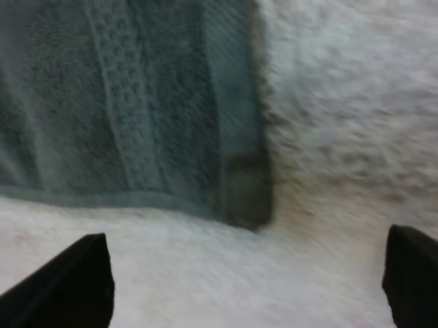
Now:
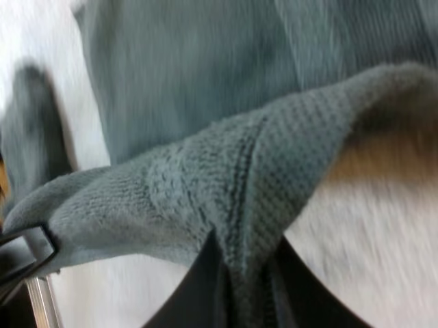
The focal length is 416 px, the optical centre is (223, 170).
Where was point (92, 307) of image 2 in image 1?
out of view
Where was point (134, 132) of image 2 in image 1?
out of view
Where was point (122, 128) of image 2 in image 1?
out of view
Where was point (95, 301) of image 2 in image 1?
out of view
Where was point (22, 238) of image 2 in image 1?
out of view
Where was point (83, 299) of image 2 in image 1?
out of view
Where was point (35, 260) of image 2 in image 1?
out of view
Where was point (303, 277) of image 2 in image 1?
on the gripper
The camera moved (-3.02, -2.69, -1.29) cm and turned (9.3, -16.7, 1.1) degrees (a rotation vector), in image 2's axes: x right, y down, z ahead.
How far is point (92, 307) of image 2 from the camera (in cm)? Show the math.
Same point in image 1: out of view, so can't triangulate
Estimated depth ≈ 44.0 cm
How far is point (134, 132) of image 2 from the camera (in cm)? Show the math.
Same point in image 1: out of view, so can't triangulate
Estimated depth ≈ 31.9 cm
